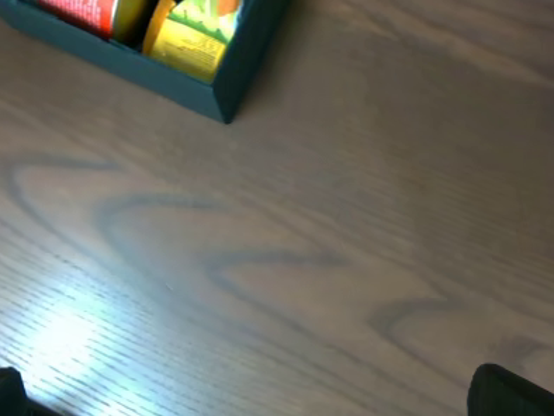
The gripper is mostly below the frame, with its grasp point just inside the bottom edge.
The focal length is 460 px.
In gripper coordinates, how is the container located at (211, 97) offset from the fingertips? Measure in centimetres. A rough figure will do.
2 left / 3 up / 25 forward
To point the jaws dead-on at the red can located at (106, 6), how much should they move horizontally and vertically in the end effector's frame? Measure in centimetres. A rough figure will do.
9 left / 8 up
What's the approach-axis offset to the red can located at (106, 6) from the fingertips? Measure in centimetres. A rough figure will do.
27
